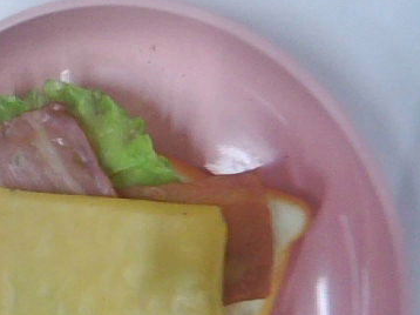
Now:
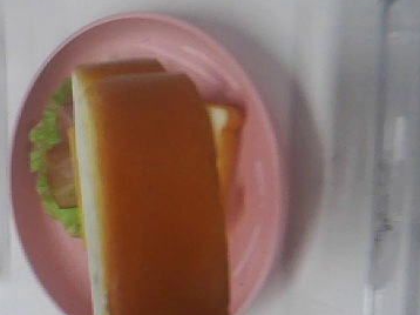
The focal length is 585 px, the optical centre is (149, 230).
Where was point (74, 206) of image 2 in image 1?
out of view
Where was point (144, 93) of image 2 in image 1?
moved
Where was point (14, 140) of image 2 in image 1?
out of view
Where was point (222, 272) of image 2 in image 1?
moved
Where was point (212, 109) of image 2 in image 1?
[274, 204]
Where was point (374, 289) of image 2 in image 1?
out of view
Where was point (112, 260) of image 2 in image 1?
moved
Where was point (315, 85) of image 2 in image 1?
out of view
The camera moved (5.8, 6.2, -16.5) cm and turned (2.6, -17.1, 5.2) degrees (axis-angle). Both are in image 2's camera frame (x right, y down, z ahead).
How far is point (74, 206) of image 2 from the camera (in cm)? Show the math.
In image 1: out of view, so can't triangulate
Depth ≈ 38.8 cm
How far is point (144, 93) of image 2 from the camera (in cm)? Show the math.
In image 1: it moved, so can't triangulate
Depth ≈ 9.5 cm
